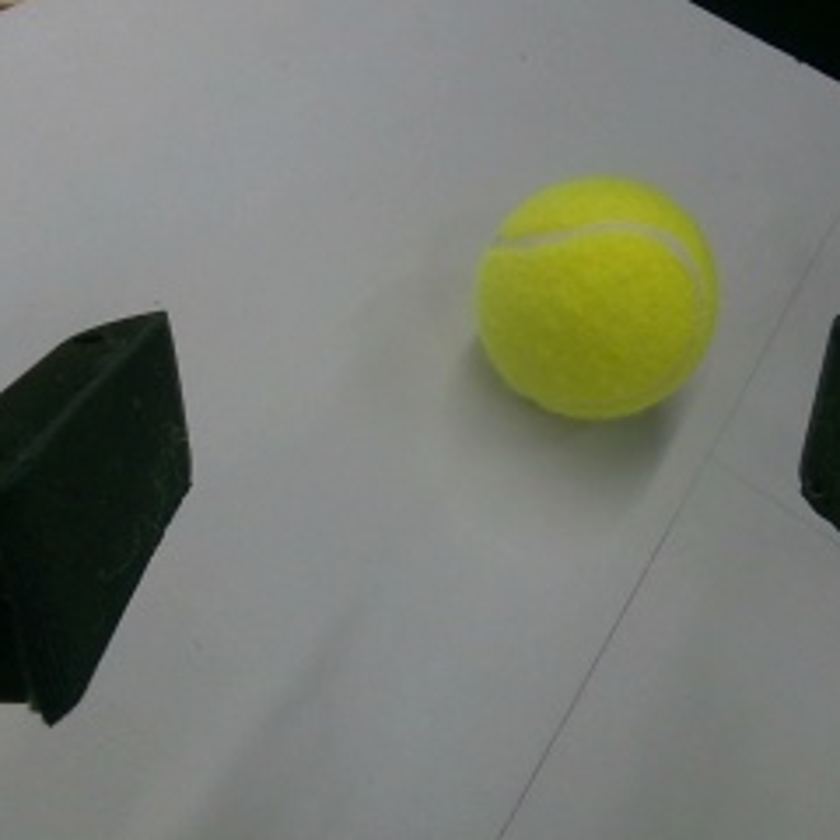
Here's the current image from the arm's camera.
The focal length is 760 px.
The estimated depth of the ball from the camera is seven inches.
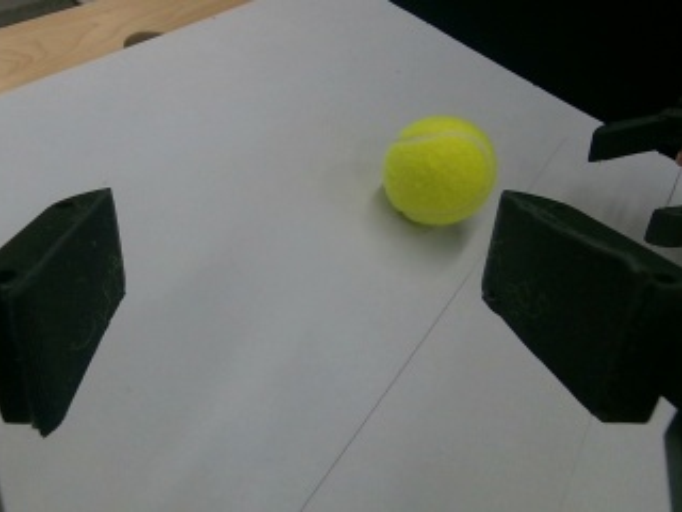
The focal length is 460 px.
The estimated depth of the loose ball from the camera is ten inches.
